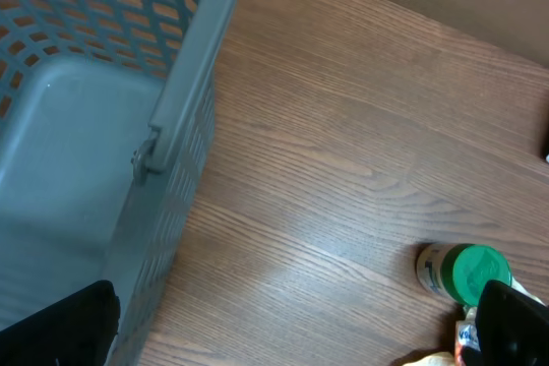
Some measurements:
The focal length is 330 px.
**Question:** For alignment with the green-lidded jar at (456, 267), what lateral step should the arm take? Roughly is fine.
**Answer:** 184 millimetres to the right

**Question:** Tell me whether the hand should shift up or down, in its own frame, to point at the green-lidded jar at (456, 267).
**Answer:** down

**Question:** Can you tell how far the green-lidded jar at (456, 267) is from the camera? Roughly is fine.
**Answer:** 343 millimetres

